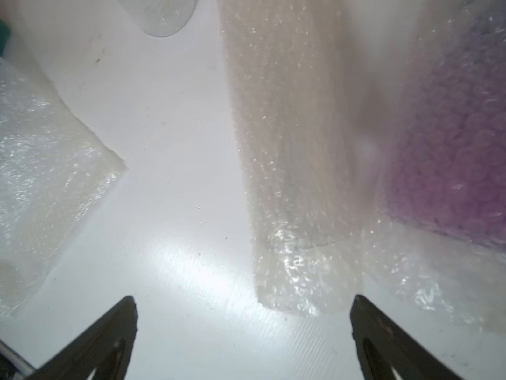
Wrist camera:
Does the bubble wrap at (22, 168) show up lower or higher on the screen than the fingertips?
Higher

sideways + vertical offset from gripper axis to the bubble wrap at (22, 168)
Left by 311 mm and down by 24 mm

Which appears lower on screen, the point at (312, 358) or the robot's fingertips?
The point at (312, 358)

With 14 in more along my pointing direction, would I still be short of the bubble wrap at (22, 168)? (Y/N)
N

